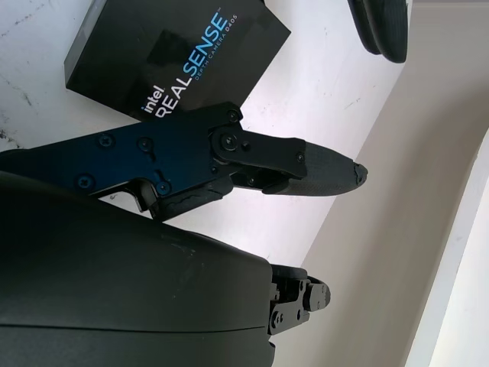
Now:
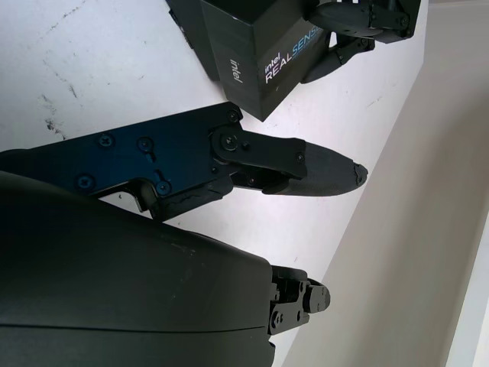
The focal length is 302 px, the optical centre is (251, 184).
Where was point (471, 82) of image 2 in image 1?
[451, 84]
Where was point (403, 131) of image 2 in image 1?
[384, 131]
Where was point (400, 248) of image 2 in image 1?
[375, 245]
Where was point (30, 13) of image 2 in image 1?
out of view
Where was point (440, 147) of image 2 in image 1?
[418, 148]
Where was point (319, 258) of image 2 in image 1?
[294, 255]
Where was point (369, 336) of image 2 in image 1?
[341, 330]
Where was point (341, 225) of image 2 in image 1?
[317, 222]
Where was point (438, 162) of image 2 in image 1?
[416, 162]
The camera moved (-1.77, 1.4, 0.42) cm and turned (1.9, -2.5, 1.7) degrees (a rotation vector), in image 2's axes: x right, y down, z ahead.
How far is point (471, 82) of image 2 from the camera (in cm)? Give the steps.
Same point in image 1: (451, 84)
Lens distortion: small
Corrected for the turn = (451, 84) rotated by (-1.9, 2.5, -1.7) degrees = (465, 86)
Parallax in x = 465 - 471 = -6 px, too small to triangulate
Depth by eye ~ 106.9 cm
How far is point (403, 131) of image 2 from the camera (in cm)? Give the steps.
Same point in image 1: (384, 131)
Lens distortion: small
Corrected for the turn = (384, 131) rotated by (-1.9, 2.5, -1.7) degrees = (398, 136)
Parallax in x = 398 - 403 = -5 px, too small to triangulate
Depth by eye ~ 105.3 cm
